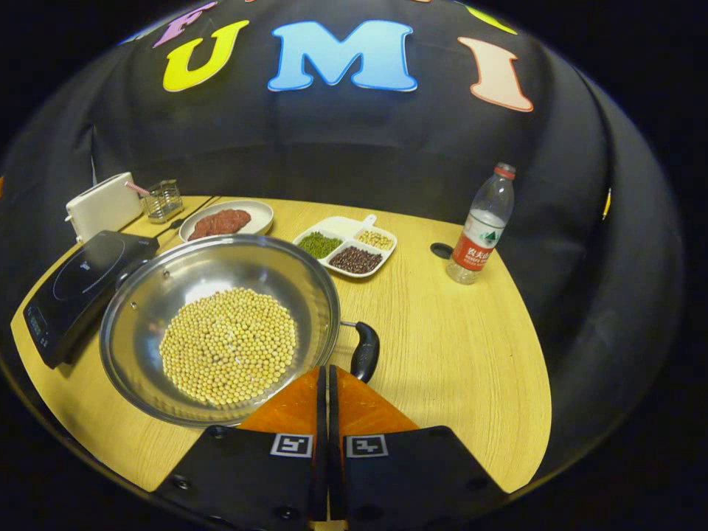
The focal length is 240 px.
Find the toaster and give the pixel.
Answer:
(103, 206)

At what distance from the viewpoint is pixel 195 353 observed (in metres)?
0.20

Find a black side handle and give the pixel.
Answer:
[364, 352]

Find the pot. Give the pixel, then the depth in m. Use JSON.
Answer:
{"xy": [150, 310], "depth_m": 0.213}

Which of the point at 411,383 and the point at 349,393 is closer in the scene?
the point at 349,393

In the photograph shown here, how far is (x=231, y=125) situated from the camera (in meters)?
0.48

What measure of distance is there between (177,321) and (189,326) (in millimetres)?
22

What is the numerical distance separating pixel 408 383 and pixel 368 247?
26.3 centimetres

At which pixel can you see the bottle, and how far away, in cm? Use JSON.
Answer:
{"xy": [481, 229], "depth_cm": 32.1}

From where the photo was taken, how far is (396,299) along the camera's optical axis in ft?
1.12

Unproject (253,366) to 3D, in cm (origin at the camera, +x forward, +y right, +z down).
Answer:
(20.9, -10.2, 11.9)

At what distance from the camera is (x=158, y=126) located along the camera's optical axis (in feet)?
1.46

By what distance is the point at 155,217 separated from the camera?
44.5 centimetres

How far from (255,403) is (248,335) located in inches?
3.62

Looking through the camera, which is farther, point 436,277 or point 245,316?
point 436,277

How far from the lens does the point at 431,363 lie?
10.02 inches

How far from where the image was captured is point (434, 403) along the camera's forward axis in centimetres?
21.0

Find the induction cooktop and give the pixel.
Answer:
(78, 292)

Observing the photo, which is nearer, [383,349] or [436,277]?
[383,349]

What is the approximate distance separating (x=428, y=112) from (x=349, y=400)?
1.946 ft

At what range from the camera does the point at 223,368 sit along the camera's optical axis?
0.652ft

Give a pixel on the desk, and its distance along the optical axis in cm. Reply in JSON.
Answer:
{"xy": [446, 345], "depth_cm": 27.8}

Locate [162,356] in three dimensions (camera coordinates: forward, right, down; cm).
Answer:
(18.7, -21.6, 11.9)
